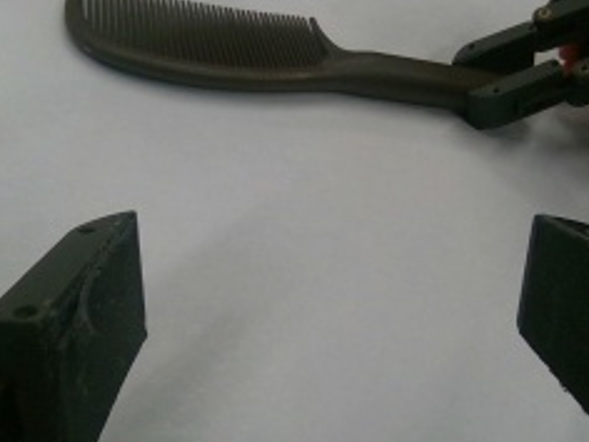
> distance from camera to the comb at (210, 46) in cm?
21.7 cm
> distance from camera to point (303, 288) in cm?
17.8 cm
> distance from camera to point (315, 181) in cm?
20.6 cm
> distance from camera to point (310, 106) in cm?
22.7 cm
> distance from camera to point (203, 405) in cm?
14.4 cm
